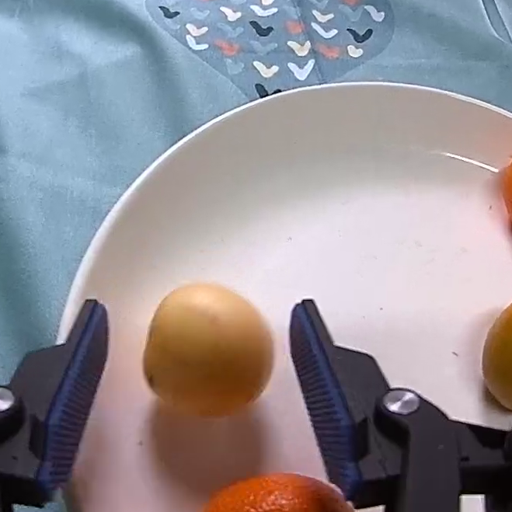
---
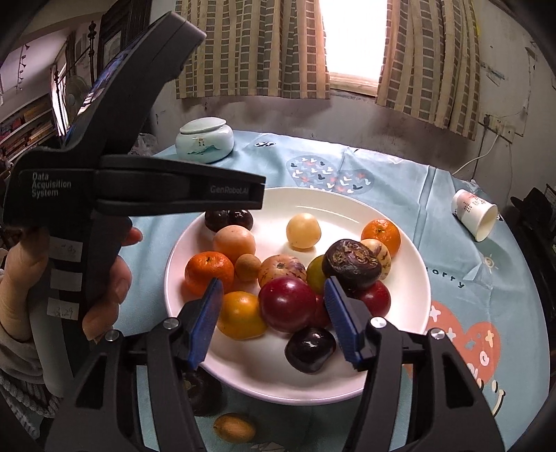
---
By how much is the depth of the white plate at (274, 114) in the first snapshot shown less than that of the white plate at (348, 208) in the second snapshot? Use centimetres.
7.1 cm
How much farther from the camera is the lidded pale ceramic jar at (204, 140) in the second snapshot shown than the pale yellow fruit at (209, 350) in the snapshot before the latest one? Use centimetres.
28.4 cm
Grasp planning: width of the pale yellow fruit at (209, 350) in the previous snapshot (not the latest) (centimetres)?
Around 3.5 cm
